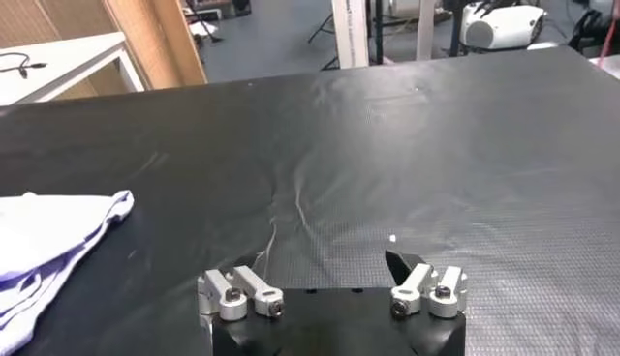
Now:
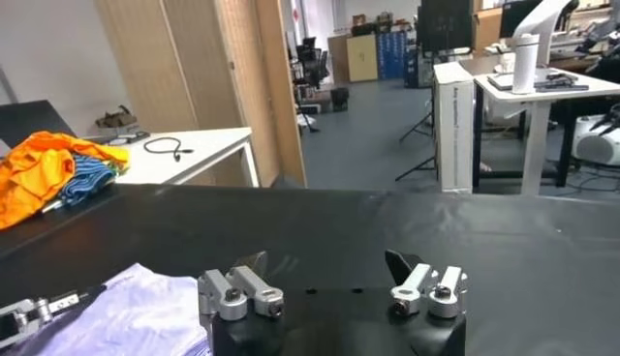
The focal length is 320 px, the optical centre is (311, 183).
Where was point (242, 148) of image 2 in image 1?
[117, 59]
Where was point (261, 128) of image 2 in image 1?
[146, 38]
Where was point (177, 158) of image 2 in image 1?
[24, 74]
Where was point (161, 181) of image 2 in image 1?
[12, 101]
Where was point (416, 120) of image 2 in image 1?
[322, 18]
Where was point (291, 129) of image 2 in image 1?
[182, 36]
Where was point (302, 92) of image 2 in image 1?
out of view
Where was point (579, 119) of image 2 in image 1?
[468, 5]
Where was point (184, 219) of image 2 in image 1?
[38, 137]
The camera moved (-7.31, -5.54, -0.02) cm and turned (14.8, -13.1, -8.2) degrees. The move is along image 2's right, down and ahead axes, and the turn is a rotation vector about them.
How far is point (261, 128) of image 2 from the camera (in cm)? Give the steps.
Same point in image 1: (146, 38)
Lens distortion: small
Corrected for the turn = (146, 38) rotated by (-14.8, 13.1, 8.2) degrees = (252, 122)
Disparity in x = 252 - 261 = -9 px, too small to triangulate
Estimated depth ~ 237.0 cm
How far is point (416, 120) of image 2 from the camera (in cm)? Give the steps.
Same point in image 1: (322, 18)
Lens distortion: small
Corrected for the turn = (322, 18) rotated by (-14.8, 13.1, 8.2) degrees = (410, 116)
Disparity in x = 410 - 416 = -6 px, too small to triangulate
Estimated depth ~ 396.3 cm
